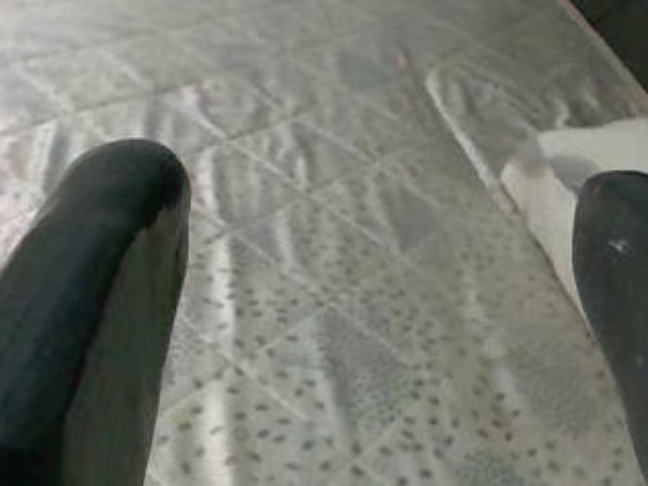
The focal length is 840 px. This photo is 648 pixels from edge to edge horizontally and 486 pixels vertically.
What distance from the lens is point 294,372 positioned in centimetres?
57.7

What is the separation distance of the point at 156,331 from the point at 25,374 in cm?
3.0

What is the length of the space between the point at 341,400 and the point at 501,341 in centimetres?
15.7

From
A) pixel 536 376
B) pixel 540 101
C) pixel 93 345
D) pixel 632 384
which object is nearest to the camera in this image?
pixel 93 345

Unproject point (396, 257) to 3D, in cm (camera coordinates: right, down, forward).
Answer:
(6.1, 1.1, 70.0)

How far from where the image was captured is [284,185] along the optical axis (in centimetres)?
73.4

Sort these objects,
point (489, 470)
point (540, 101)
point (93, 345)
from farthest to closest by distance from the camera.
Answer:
point (540, 101), point (489, 470), point (93, 345)

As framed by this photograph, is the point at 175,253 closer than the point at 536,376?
Yes

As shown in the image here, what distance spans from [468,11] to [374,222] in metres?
0.553

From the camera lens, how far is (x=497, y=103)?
0.965m

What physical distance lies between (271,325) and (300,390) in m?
0.058

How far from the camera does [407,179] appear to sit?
79.5cm

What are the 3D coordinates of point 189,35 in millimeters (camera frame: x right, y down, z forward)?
(-148, -229, 903)

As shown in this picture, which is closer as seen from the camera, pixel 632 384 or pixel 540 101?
pixel 632 384

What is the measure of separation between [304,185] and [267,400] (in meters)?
0.244

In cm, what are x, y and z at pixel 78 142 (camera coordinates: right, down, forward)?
(-20.8, -8.6, 70.4)

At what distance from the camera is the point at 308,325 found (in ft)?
2.008

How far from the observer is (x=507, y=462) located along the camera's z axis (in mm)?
569

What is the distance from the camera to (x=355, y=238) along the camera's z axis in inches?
27.75

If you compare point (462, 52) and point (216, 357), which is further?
point (462, 52)

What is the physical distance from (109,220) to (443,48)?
1008 millimetres

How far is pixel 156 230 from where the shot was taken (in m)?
0.088

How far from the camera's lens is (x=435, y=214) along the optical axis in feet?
2.507
